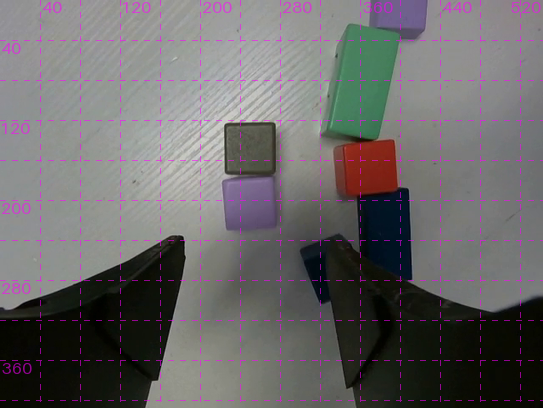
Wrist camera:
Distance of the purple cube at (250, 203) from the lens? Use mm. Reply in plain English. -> Close to 193 millimetres.
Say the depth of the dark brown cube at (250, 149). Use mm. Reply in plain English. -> Maybe 189 millimetres.
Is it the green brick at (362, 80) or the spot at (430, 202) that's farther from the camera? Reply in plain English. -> Farther: the spot at (430, 202)
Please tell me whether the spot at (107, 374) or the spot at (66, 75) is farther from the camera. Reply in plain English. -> The spot at (66, 75) is the farther one.
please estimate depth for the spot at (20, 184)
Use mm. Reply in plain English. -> About 223 millimetres.
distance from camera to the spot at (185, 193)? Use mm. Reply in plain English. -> The camera is 222 millimetres from the spot at (185, 193).
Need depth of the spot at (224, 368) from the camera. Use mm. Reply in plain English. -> It's roughly 237 millimetres from the lens.
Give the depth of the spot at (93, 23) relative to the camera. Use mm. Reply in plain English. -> Estimated at 210 millimetres.
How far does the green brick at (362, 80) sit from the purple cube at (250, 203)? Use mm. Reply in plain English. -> ~92 millimetres
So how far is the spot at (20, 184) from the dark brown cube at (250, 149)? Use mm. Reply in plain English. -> Straight line: 162 millimetres.
